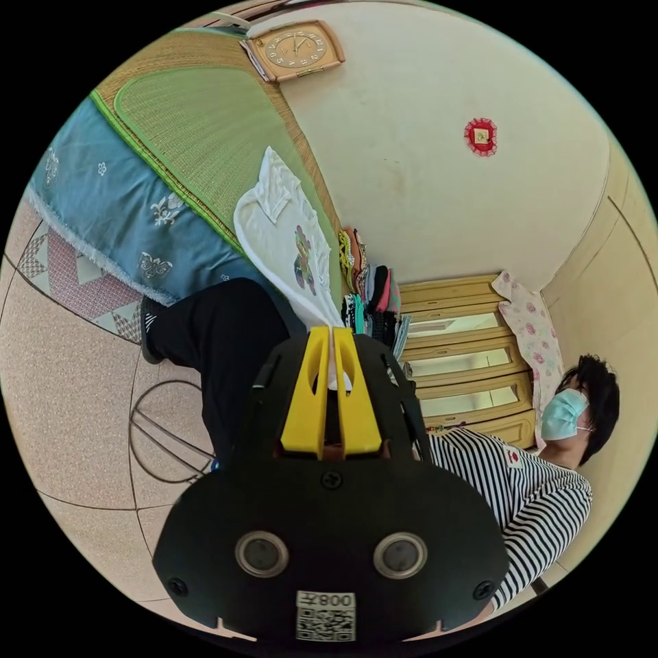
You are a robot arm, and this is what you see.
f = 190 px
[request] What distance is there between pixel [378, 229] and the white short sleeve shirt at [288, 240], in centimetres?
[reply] About 115.4 centimetres
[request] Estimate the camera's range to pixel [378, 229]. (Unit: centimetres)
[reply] About 140.5 centimetres
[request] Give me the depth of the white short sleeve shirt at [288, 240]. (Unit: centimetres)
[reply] About 54.4 centimetres
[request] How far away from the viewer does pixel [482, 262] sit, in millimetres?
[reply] About 1591 millimetres
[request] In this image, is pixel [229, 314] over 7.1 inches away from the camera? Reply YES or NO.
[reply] YES
